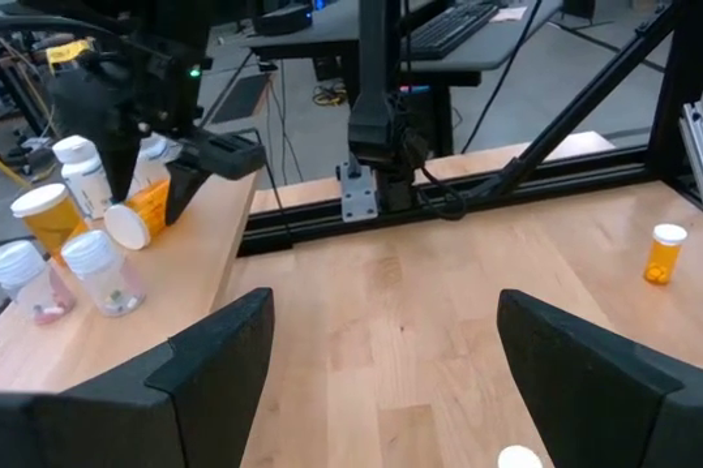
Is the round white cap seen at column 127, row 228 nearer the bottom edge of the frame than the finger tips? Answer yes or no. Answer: No.
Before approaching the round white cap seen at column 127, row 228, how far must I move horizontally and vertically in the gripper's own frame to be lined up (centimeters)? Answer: 21.2 to the left / 6.7 down
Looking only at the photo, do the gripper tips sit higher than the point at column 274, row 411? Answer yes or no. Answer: Yes.
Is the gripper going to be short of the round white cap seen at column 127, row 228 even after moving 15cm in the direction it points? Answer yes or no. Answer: Yes.
